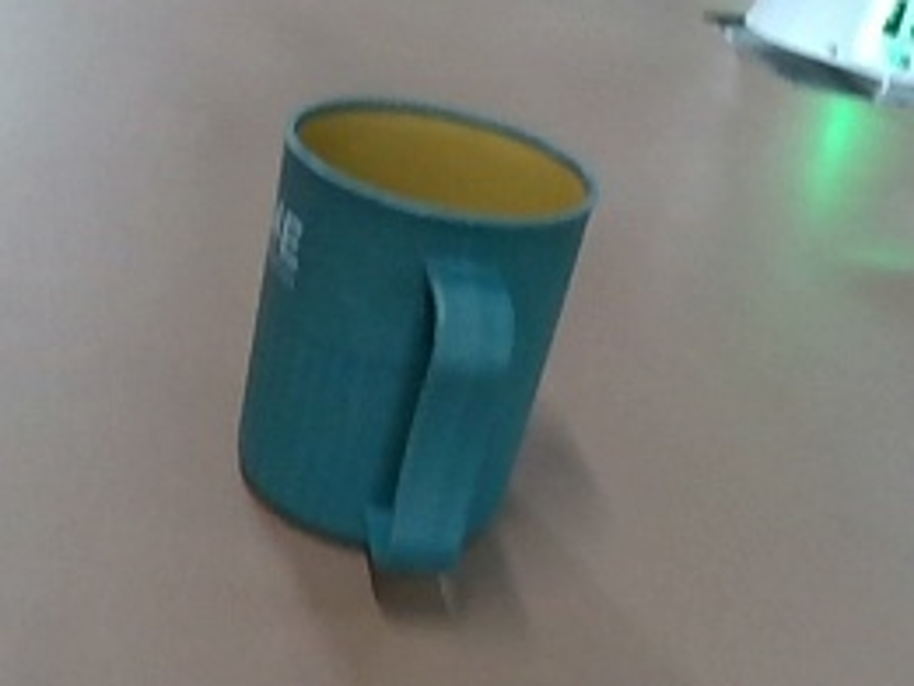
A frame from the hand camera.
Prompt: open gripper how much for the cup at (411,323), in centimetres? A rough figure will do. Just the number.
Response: 7

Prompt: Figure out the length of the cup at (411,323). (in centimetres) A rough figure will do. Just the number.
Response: 12

